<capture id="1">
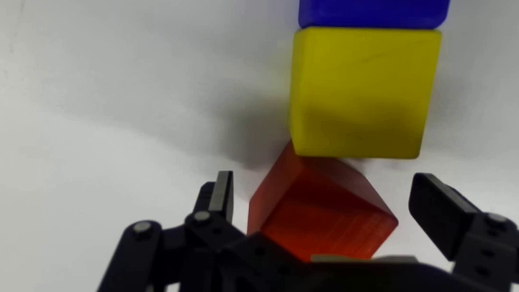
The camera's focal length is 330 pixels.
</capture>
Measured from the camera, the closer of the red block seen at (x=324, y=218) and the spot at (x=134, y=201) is the red block seen at (x=324, y=218).
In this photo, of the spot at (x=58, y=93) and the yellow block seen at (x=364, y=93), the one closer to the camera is the yellow block seen at (x=364, y=93).
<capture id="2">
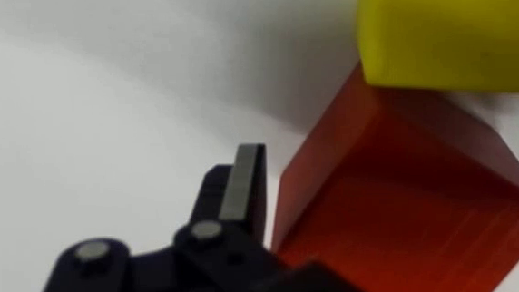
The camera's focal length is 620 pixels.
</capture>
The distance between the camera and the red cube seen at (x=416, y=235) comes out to 14.4 cm.
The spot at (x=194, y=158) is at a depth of 19.7 cm.
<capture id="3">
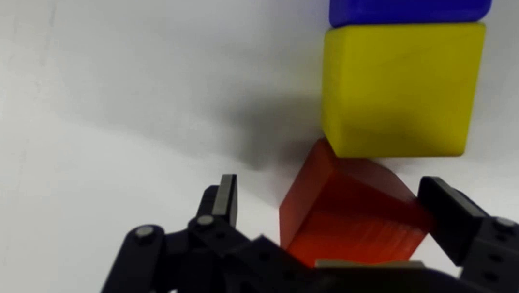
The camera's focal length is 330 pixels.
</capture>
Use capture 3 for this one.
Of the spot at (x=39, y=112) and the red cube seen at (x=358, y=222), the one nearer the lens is the red cube seen at (x=358, y=222).
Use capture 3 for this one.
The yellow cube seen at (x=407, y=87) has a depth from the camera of 12.1 cm.
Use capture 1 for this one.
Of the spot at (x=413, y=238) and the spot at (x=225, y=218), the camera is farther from the spot at (x=413, y=238).
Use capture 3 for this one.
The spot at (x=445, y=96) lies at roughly 12.2 cm from the camera.
